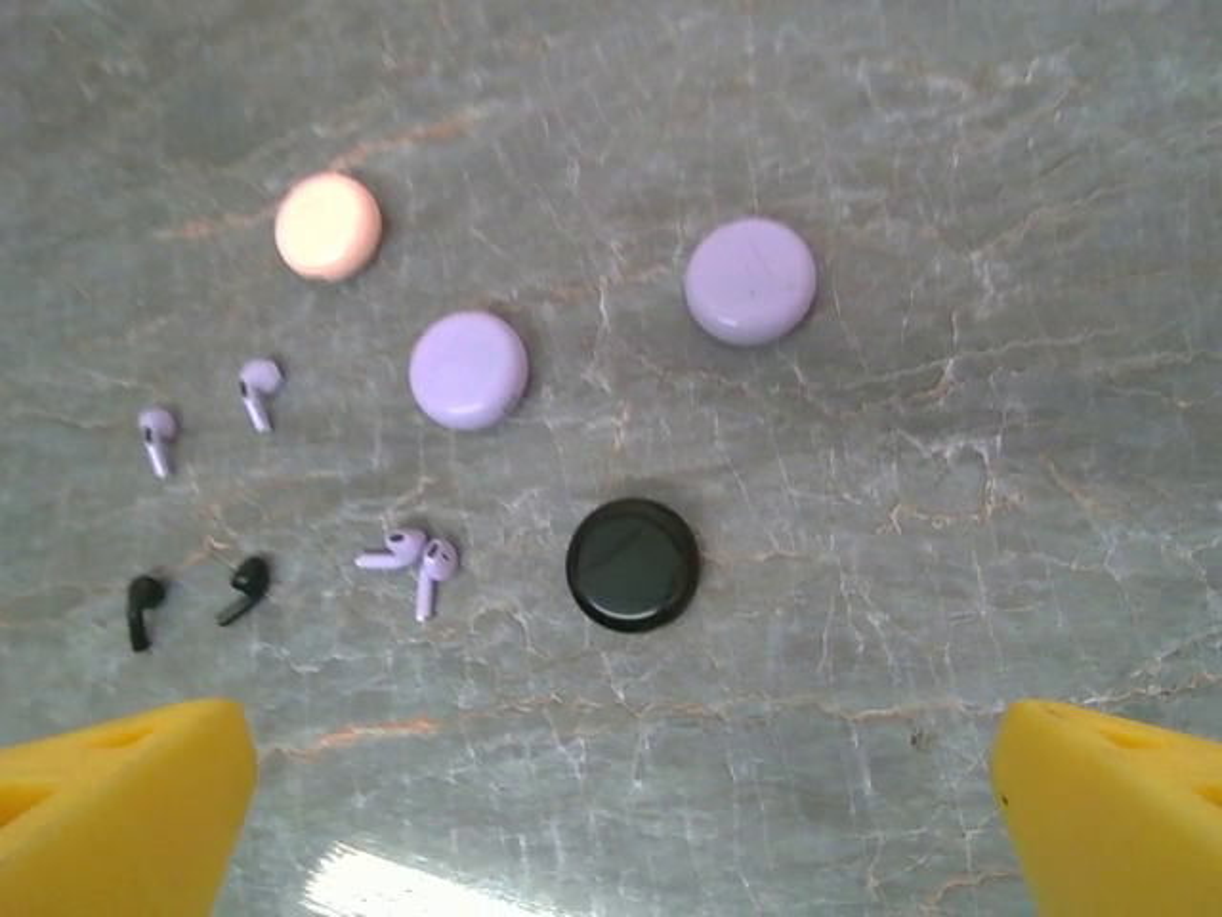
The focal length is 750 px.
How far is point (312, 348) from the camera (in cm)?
34.0
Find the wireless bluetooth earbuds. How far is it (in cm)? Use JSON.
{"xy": [258, 388], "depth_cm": 33.3}
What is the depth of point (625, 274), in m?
0.313
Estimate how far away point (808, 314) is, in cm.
29.0
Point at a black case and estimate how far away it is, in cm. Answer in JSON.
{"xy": [632, 566], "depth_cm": 26.4}
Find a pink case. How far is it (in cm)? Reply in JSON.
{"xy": [329, 228], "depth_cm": 33.0}
